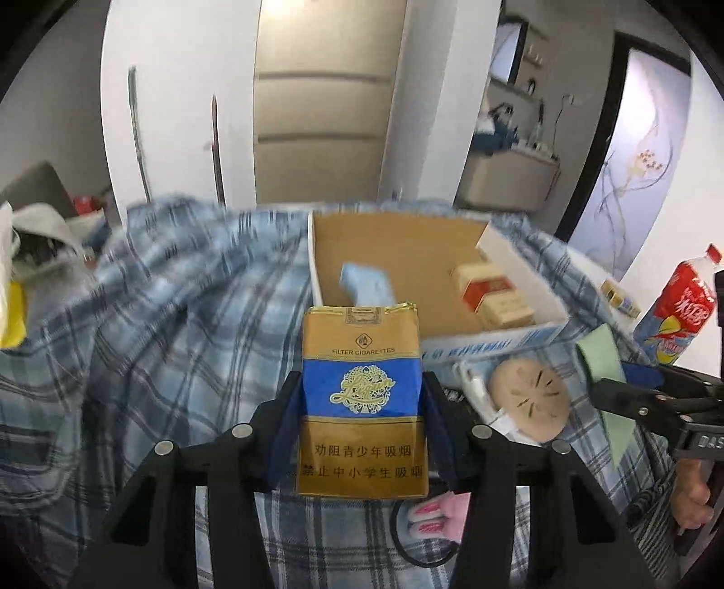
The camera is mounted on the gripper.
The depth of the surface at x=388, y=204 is 429 millimeters.
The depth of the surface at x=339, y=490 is 94 millimeters.
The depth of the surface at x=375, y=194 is 1141 millimeters.
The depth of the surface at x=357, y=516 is 129 millimeters.
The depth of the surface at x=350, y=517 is 128 millimeters.
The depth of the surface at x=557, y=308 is 237 millimeters.
